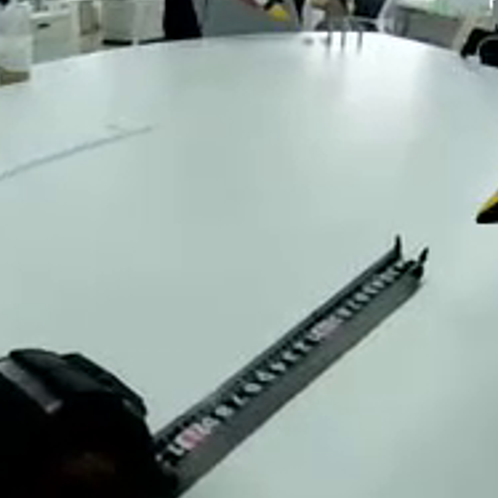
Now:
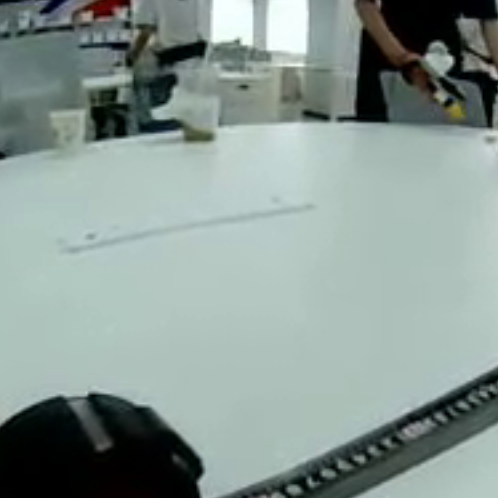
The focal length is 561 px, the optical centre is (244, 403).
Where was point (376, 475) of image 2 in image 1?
[299, 379]
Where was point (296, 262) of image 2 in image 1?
[147, 183]
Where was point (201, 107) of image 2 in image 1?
[14, 48]
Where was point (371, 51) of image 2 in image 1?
out of view
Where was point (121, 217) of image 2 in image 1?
out of view
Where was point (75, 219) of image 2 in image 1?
out of view
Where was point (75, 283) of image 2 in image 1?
out of view
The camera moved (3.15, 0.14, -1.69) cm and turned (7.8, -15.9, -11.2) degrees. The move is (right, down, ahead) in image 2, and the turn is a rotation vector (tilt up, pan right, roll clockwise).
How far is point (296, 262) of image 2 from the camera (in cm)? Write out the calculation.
Same point in image 1: (147, 183)
Lens distortion: too large to triangulate
Depth by eye ≈ 49.8 cm
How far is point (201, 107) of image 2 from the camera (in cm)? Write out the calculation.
Same point in image 1: (14, 48)
Lens distortion: too large to triangulate
Depth by eye ≈ 95.1 cm
